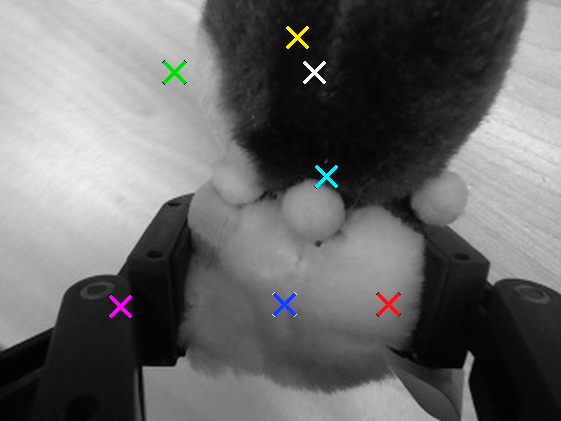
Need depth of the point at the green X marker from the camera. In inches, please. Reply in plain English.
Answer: Looking through the camera, the point at the green X marker is about 6.4 inches away.
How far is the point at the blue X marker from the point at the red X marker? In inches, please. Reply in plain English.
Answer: The segment joining the point at the blue X marker and the point at the red X marker has a length of 0.9 inches.
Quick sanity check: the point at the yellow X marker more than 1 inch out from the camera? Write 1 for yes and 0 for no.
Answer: 1
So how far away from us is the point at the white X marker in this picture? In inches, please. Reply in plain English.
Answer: From the viewpoint of this photo, the point at the white X marker is 2.5 inches away.
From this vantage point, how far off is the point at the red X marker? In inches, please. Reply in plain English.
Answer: The point at the red X marker appears at a camera distance of 3.3 inches.
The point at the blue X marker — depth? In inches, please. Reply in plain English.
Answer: The camera sees the point at the blue X marker at a depth of 3.3 inches.
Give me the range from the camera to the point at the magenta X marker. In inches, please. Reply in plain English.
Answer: Along the camera's viewing axis, the point at the magenta X marker is 2.6 inches out.
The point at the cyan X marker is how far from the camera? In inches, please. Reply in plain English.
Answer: The point at the cyan X marker is at a depth of 3.0 inches.
